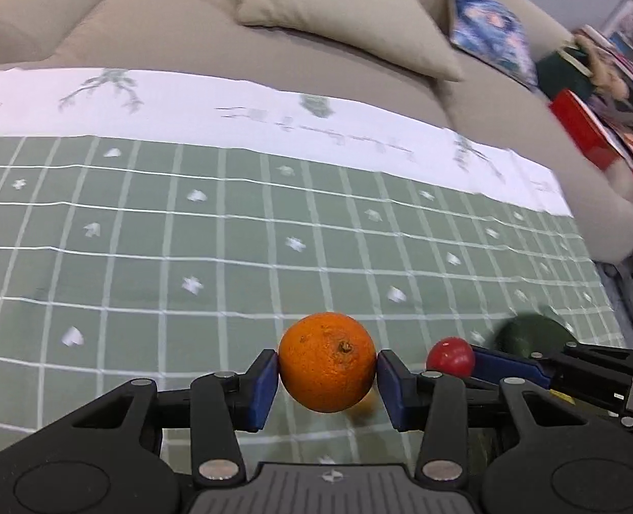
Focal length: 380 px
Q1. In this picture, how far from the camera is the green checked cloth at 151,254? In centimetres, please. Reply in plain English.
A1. The green checked cloth at 151,254 lies at roughly 30.1 centimetres from the camera.

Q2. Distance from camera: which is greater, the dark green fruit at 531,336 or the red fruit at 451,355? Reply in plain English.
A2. Of the dark green fruit at 531,336 and the red fruit at 451,355, the camera is farther from the dark green fruit.

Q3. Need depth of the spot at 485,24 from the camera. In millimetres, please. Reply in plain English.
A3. Seen from the camera, the spot at 485,24 lies at a depth of 866 millimetres.

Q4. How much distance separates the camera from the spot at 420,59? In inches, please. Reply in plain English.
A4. The spot at 420,59 appears at a camera distance of 25.3 inches.

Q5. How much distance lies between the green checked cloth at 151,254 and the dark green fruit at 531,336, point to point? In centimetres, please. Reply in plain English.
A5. The straight-line distance between the green checked cloth at 151,254 and the dark green fruit at 531,336 is 34.1 centimetres.

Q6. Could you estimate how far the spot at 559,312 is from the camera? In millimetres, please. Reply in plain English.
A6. The distance from the camera to the spot at 559,312 is 449 millimetres.

